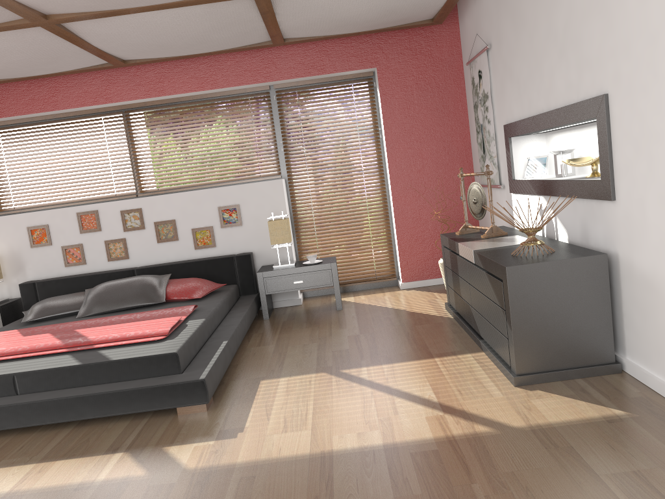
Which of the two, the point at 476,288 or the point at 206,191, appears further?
the point at 206,191

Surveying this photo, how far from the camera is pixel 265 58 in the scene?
17.4 ft

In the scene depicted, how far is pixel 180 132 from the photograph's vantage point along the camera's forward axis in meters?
5.63

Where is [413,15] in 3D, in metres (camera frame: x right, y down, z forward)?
(0.65, -1.88, 4.63)

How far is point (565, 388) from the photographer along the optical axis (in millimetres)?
2776

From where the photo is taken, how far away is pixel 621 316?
2893mm

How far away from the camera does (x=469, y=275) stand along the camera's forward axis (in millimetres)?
3652

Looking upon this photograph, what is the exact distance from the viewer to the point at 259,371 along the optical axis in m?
3.66

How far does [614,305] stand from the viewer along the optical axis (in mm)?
2956

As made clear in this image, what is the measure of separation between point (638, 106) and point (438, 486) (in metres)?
1.79

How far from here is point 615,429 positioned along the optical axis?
232 centimetres

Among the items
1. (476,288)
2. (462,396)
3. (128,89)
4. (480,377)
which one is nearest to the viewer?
(462,396)

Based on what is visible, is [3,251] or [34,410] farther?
[3,251]

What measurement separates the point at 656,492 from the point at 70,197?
5381mm

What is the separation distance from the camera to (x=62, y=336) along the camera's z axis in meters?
3.75

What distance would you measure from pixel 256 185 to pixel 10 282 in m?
2.52

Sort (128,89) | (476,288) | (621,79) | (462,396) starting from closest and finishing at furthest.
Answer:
(621,79)
(462,396)
(476,288)
(128,89)

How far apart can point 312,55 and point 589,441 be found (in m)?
4.15

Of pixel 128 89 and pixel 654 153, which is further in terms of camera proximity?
pixel 128 89

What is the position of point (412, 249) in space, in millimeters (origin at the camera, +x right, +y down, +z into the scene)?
(765, -3, 5537)

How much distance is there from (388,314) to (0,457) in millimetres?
2814

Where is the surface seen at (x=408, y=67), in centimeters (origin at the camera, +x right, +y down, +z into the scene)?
(71, -169, 533)

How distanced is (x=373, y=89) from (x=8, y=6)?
3177 mm
